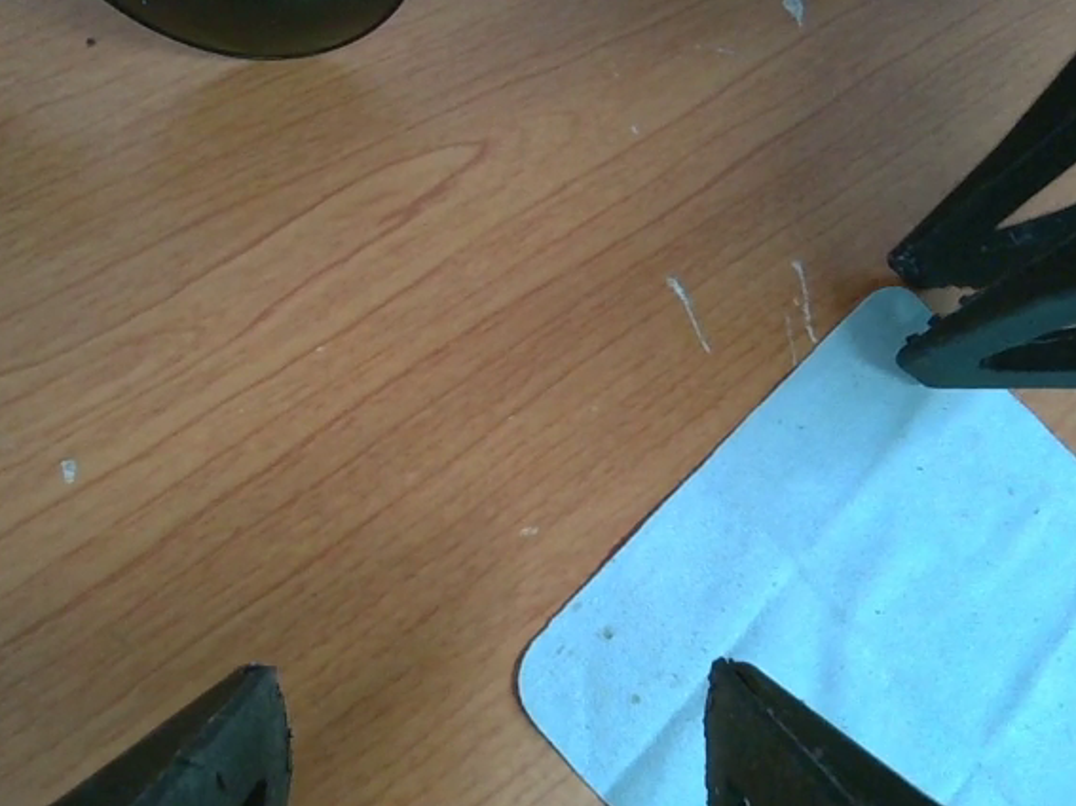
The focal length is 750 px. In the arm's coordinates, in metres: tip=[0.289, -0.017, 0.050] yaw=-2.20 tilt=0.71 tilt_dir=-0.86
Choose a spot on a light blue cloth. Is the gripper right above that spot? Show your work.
Light blue cloth: pixel (885, 543)
Where the gripper would land: (450, 689)
Error right in the picture ≈ 0.095 m
Error up in the picture ≈ 0.029 m
Picture right, in the arm's axes = (cos(yaw), sin(yaw)) = (cos(-2.20), sin(-2.20)) = (-0.589, -0.808)
Picture up, in the arm's axes = (-sin(yaw), cos(yaw)) = (0.808, -0.589)
Move = error right · picture right + error up · picture up = 0.095 · (-0.589, -0.808) + 0.029 · (0.808, -0.589) = (-0.033, -0.094) m
Target = tip + move = (0.289, -0.017) + (-0.033, -0.094) = (0.256, -0.111) m
Length of the move = √((-0.033)² + (-0.094)²) = 0.100 m
Lined up (within 0.02 m)? 0.100 ≥ 0.02, so no
